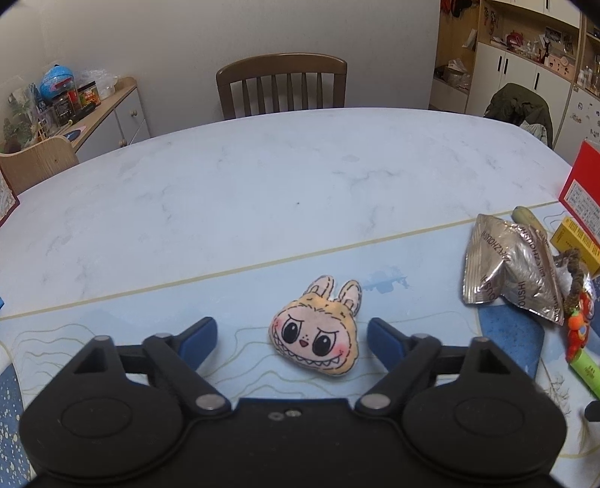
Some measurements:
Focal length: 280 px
[INFO] range to the spot at (402,89) (meters): 1.048
[INFO] range to the spot at (353,276) (meters): 0.198
[INFO] range to the spot at (187,230) (meters): 0.236
